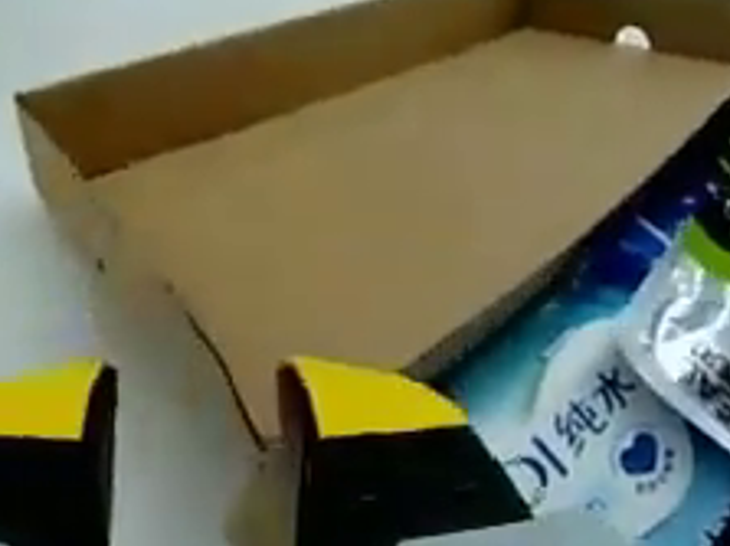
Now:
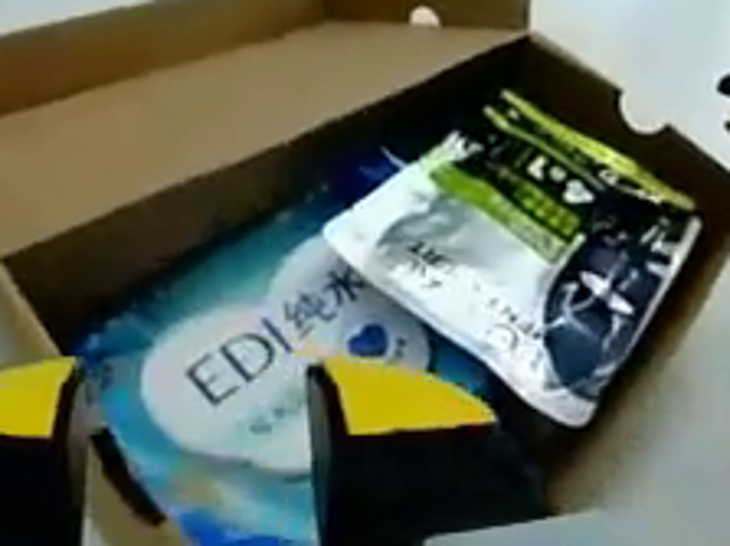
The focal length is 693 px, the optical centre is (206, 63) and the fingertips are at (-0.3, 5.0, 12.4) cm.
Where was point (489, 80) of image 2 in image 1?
[721, 126]
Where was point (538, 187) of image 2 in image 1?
out of view
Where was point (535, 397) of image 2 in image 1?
out of view
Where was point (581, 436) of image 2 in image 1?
out of view
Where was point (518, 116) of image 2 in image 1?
out of view
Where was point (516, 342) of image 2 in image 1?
out of view
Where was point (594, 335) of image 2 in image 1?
out of view
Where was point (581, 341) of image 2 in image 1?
out of view
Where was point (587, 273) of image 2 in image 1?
out of view
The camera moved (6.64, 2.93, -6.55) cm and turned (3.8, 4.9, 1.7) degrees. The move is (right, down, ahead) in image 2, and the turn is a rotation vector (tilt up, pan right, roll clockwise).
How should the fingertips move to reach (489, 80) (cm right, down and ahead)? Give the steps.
Match in image 1: (721, 126)
Lens distortion: too large to triangulate
Estimated depth ≈ 32.5 cm
Right of the camera ≈ 14.1 cm
Down from the camera ≈ 0.8 cm
Offset = (right, down, depth) - fingertips = (14.1, 0.8, 32.5) - (-0.3, 5.0, 12.4) = (14.4, -4.2, 20.1) cm
Is that point where the fingertips would close? no
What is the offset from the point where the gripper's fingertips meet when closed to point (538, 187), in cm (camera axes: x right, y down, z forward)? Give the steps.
Match in image 1: out of view, so can't triangulate
Estimated depth ≈ 27.2 cm
Right of the camera ≈ 14.4 cm
Down from the camera ≈ 5.4 cm
Offset = (right, down, depth) - fingertips = (14.4, 5.4, 27.2) - (-0.3, 5.0, 12.4) = (14.7, 0.4, 14.8) cm
Is that point where the fingertips would close? no
